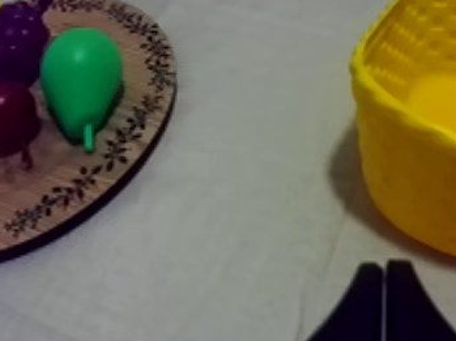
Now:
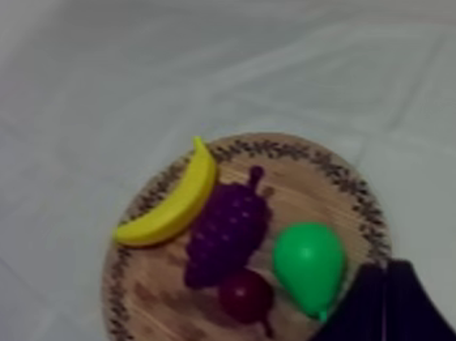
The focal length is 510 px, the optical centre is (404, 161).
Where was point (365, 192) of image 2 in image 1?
[155, 32]
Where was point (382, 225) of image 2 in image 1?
[169, 57]
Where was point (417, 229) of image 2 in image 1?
[209, 68]
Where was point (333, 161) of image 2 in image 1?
[128, 10]
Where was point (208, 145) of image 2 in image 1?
[3, 6]
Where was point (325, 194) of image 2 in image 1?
[114, 36]
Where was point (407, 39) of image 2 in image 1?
out of view
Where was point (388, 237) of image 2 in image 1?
[176, 67]
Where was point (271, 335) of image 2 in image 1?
[25, 165]
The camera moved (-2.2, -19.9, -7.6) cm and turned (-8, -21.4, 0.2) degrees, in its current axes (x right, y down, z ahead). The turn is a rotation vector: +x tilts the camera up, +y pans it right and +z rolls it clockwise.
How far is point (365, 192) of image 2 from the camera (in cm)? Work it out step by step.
Match in image 1: (155, 32)
Lens distortion: too large to triangulate
Depth by eye ≈ 50.2 cm
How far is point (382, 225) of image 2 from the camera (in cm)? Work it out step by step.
Match in image 1: (169, 57)
Lens distortion: too large to triangulate
Depth by eye ≈ 47.8 cm
